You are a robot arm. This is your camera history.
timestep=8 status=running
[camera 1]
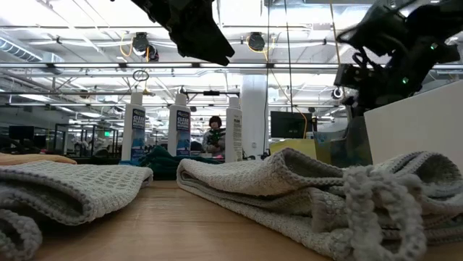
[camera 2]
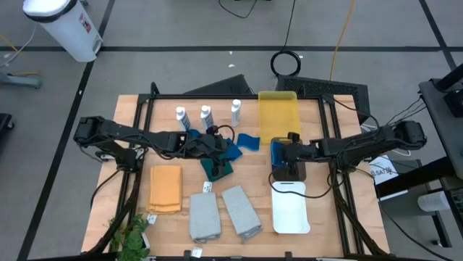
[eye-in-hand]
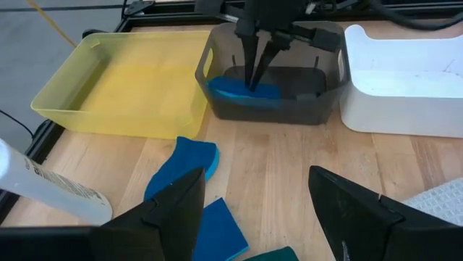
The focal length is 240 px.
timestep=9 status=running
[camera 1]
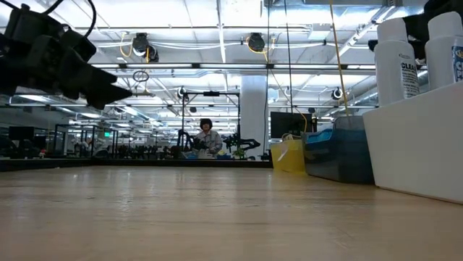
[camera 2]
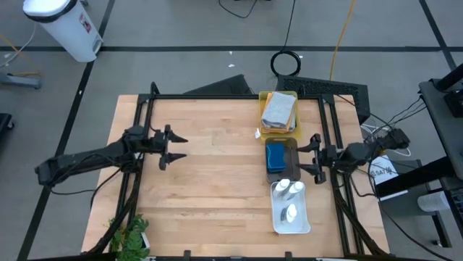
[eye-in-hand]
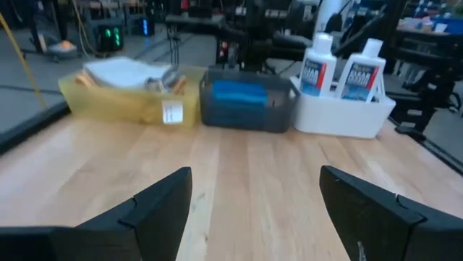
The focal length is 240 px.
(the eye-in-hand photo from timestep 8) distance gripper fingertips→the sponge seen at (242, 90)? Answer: about 9.6 inches
